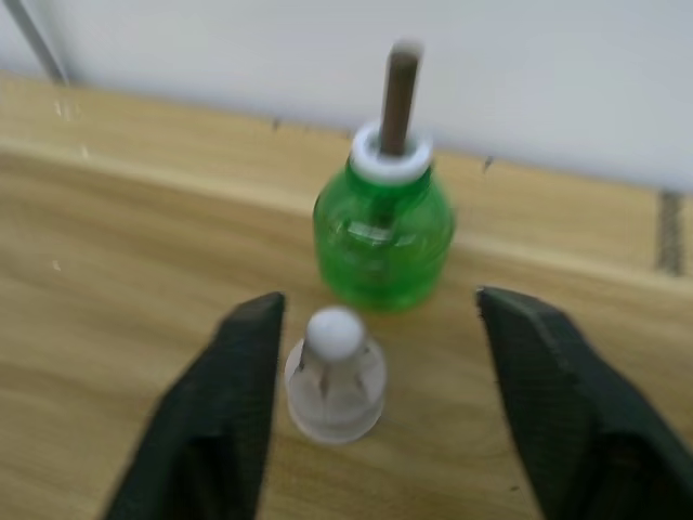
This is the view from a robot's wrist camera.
(1) I'd like the distance from the camera to the small white cap at x=332, y=374. I need it in centimetres.
Solution: 9.6
(2) Measure the straight-line distance from the spot at x=645, y=347 to the small white cap at x=332, y=374. I need it in centimetres.
Solution: 11.0
(3) Does the spot at x=668, y=211 lie farther from the camera than the spot at x=15, y=451? Return a boolean.
Solution: true
(4) Depth check: is the spot at x=39, y=384 in front of the spot at x=402, y=503 from the camera's point of view? Return a boolean.
Solution: false
